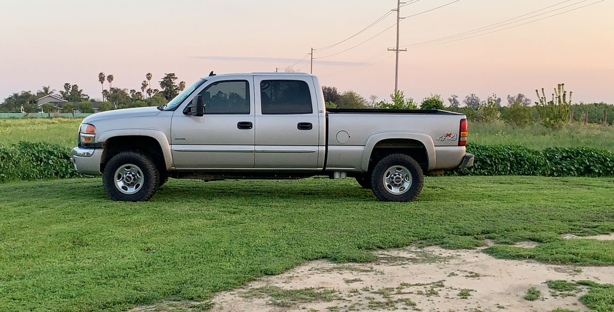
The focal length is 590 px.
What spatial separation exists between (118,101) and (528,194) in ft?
225

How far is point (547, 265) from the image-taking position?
5.89m

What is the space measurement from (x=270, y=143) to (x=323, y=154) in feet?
2.84

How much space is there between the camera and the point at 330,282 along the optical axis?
5270 mm

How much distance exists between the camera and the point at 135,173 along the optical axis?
9539 mm

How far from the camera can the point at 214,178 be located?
31.8 ft

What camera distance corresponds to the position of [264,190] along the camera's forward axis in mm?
11141

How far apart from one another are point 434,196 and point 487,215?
2.03 metres

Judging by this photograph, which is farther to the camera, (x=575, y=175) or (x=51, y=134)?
(x=51, y=134)

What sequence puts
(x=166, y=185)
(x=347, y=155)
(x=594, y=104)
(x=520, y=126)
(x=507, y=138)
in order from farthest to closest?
1. (x=594, y=104)
2. (x=520, y=126)
3. (x=507, y=138)
4. (x=166, y=185)
5. (x=347, y=155)

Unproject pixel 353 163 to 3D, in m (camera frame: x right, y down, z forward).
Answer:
(0.76, 0.13, 9.56)

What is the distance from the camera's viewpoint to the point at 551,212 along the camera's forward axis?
8727mm

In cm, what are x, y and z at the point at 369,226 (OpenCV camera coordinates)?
(81, 92, 767)

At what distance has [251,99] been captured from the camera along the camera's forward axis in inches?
374

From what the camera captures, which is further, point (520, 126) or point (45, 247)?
point (520, 126)

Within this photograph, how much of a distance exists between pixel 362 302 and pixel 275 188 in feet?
22.1

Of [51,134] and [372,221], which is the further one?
[51,134]

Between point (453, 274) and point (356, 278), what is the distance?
0.95m

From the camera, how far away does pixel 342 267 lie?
576 centimetres

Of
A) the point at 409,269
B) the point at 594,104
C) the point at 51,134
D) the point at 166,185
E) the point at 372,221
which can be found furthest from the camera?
the point at 594,104

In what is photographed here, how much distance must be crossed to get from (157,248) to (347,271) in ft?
7.02

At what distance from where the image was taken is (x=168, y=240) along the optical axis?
675 cm

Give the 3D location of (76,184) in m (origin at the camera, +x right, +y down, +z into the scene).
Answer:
(-4.48, 0.56, 11.46)
